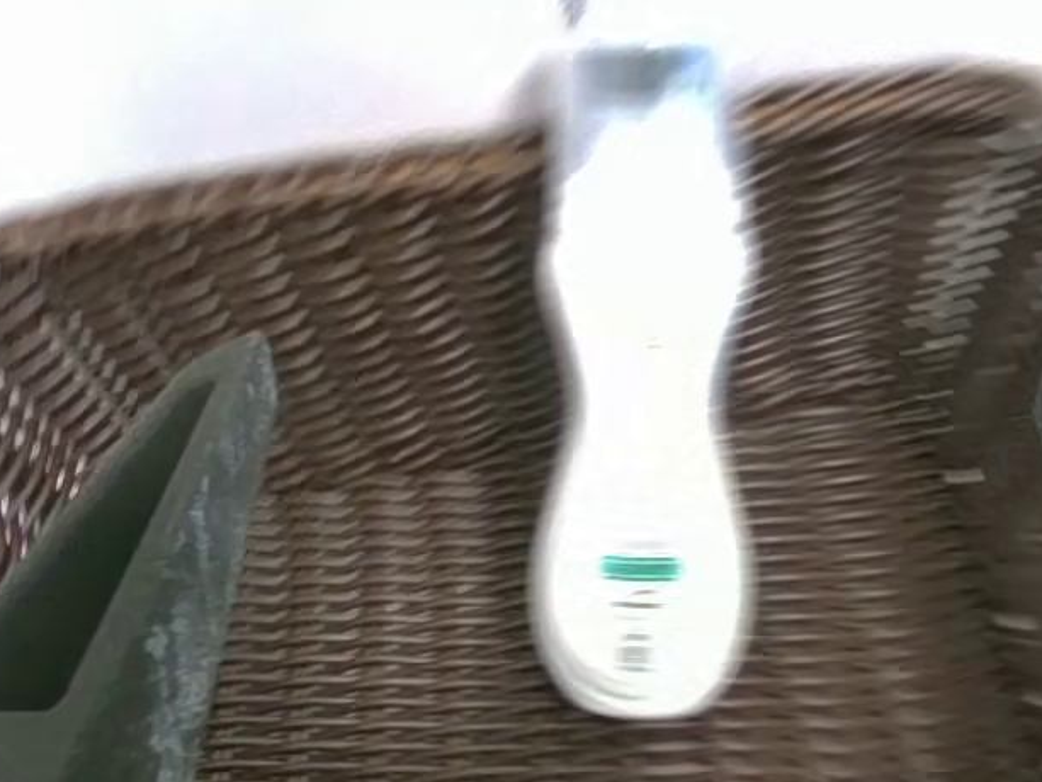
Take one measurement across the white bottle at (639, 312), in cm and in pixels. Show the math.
Physical size ≈ 14.6 cm
Opposite edges: (630, 45), (654, 719)
Apparent size = √((654 − 630)² + (719 − 45)²) = 674 px
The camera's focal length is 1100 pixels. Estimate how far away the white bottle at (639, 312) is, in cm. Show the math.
Distance = focal length × physical size ÷ apparent size = 1100 × 14.6 ÷ 674 = 23.8 cm
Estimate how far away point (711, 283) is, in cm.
22.9
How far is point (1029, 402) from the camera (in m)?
0.260
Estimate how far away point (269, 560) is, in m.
0.322
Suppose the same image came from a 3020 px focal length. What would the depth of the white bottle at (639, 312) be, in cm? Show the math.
Distance = focal length × physical size ÷ apparent size = 3020 × 14.6 ÷ 674 = 65.4 cm
